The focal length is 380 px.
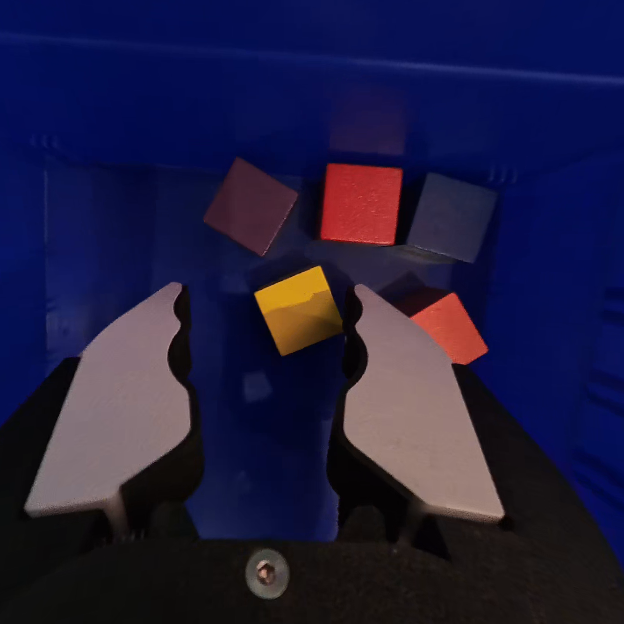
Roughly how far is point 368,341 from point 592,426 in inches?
2.73

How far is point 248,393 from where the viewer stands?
16.2cm

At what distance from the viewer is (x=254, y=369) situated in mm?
160

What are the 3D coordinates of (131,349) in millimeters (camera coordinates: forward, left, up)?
(89, 46, -9)

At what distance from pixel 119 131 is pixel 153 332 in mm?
67

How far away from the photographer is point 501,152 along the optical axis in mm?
117

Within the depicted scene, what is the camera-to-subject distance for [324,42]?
0.225ft

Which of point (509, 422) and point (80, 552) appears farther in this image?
point (509, 422)

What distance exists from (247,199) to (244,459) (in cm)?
11.2

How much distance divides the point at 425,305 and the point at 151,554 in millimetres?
115

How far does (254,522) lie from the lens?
17.0 centimetres

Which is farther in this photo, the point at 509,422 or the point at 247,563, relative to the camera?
the point at 509,422

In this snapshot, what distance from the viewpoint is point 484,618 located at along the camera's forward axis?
0.049 m

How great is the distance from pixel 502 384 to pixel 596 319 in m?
0.044

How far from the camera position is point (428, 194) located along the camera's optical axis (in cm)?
13.1

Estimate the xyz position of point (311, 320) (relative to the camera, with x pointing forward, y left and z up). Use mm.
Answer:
(132, 2, -3)

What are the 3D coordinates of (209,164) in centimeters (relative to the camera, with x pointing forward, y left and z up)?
(14.1, 4.1, 5.7)

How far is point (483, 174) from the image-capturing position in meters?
0.136

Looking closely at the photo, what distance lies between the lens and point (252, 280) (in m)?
0.155
